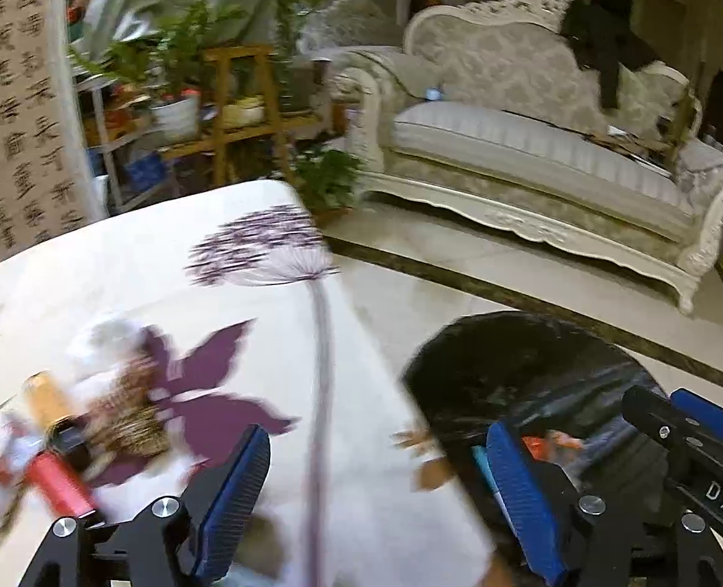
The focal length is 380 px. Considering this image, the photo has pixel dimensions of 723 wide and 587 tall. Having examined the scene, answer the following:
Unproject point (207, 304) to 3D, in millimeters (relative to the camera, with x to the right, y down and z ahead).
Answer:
(-104, 5, 244)

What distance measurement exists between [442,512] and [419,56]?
7.186 ft

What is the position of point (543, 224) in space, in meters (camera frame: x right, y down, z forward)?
(0.711, -0.287, 1.372)

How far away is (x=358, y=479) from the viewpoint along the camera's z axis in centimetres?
15.3

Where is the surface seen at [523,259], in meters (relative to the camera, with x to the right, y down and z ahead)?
(0.645, -0.148, 1.432)

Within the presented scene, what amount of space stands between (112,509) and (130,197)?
1376mm

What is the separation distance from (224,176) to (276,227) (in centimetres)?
95.7

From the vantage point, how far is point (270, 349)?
0.213 meters

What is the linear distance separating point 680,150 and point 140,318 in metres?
1.984

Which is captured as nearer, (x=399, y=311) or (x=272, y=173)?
(x=399, y=311)

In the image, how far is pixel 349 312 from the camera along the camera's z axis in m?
0.238

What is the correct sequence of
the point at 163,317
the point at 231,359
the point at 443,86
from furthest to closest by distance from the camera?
the point at 443,86 > the point at 163,317 > the point at 231,359

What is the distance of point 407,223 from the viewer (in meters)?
1.592

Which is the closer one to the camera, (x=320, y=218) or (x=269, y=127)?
(x=269, y=127)

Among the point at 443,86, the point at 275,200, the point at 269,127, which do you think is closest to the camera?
the point at 275,200

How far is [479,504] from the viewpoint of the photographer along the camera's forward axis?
0.902ft

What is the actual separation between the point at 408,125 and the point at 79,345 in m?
1.419

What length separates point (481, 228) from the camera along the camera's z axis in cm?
159.3

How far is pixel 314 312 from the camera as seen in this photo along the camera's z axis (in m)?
0.237

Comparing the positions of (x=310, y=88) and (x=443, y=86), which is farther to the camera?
(x=443, y=86)

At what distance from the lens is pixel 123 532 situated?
0.200ft

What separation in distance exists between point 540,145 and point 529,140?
4.6cm

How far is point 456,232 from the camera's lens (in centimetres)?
156.1
